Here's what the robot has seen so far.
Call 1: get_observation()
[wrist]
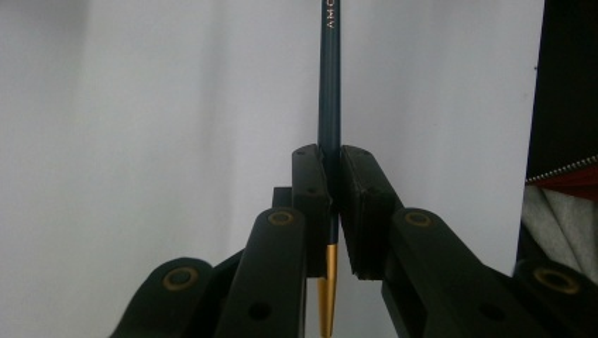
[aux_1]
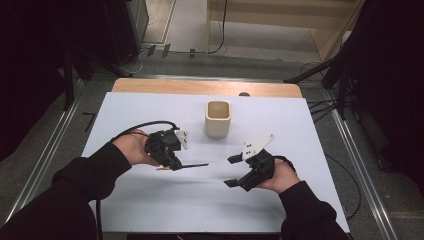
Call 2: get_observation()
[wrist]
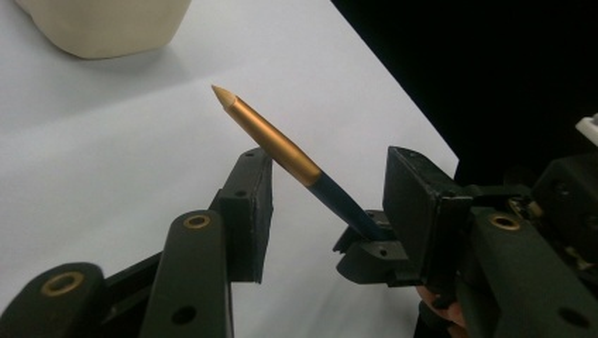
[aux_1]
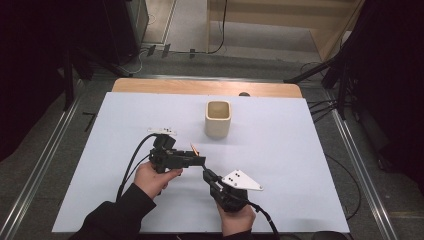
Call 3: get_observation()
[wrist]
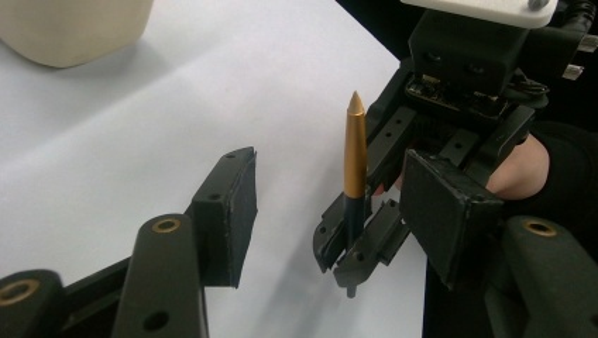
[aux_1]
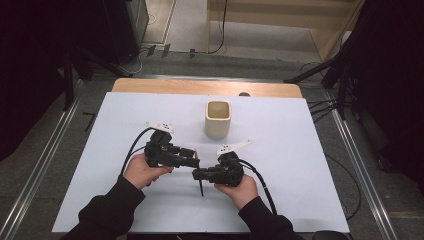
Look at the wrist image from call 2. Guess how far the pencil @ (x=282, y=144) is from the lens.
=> 84 mm
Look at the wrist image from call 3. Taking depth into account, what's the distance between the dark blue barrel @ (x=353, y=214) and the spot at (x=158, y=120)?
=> 147 mm
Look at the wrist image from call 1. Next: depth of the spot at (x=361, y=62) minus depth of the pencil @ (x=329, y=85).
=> 92 mm
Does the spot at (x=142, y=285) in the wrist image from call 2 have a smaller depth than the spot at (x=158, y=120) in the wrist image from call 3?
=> yes
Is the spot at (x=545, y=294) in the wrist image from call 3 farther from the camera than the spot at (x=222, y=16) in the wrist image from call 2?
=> no
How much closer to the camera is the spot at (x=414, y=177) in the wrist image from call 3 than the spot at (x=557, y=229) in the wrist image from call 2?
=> 51 mm
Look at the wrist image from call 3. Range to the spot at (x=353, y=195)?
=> 111 mm
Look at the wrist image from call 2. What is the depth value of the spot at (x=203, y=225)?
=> 70 mm
